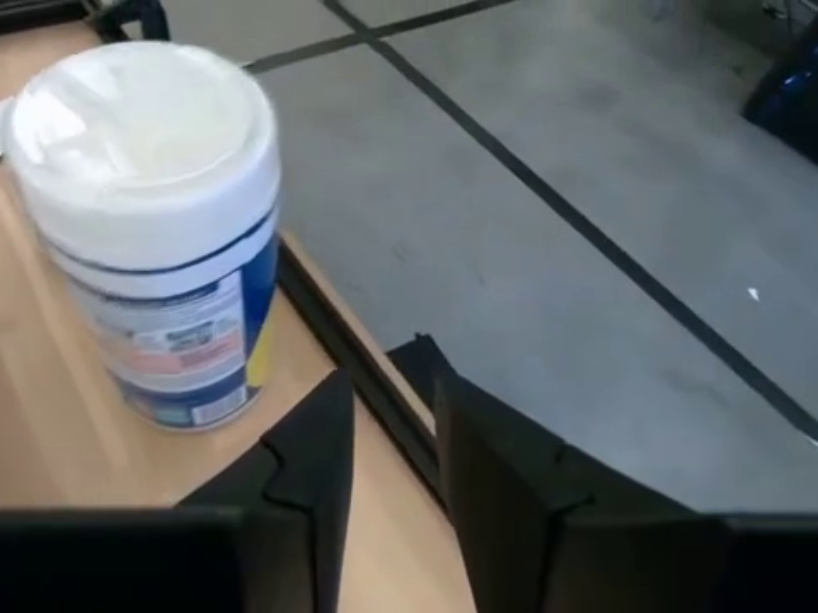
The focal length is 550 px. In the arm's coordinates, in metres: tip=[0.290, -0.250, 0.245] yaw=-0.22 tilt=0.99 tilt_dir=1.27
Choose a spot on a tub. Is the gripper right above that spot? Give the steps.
Tub: pixel (155, 239)
Going straight down, the gripper lands at: (311, 595)
Error right in the picture ≈ -0.074 m
Error up in the picture ≈ 0.089 m
Picture right, in the arm's axes = (cos(yaw), sin(yaw)) = (cos(-0.22), sin(-0.22)) = (0.976, -0.218)
Picture up, in the arm's axes = (-sin(yaw), cos(yaw)) = (0.218, 0.976)
Move = error right × picture right + error up × picture up = -0.074 × (0.976, -0.218) + 0.089 × (0.218, 0.976) = (-0.053, 0.103) m
Goal = tip + move = (0.290, -0.250) + (-0.053, 0.103) = (0.237, -0.147) m
Distance to move = √((-0.053)² + 0.103²) = 0.116 m
Lined up (within 0.02 m)? 0.116 ≥ 0.02, so no
